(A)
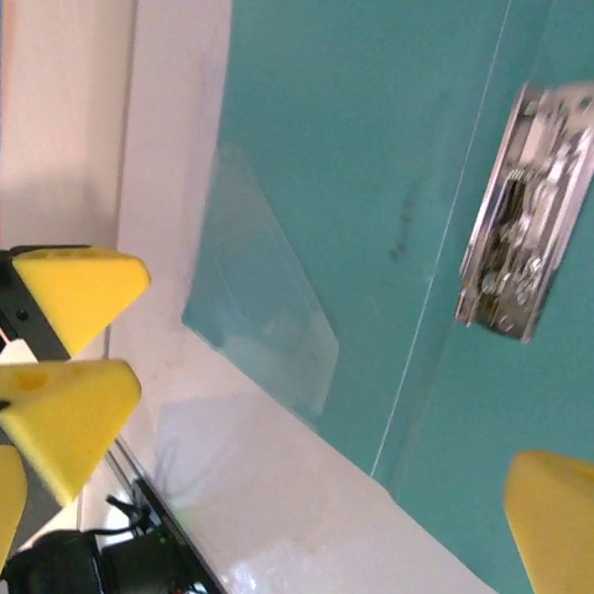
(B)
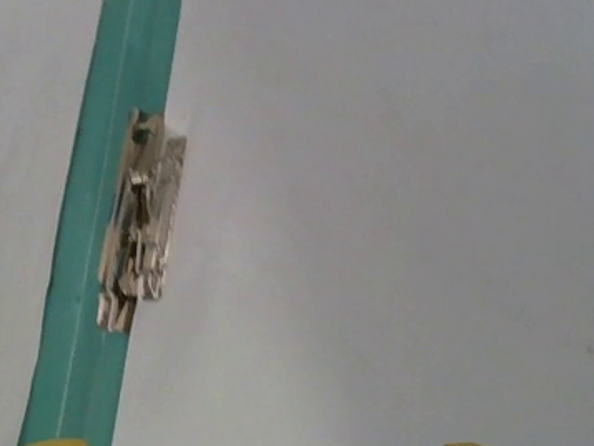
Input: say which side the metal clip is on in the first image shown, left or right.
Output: right
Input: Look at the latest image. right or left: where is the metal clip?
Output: left
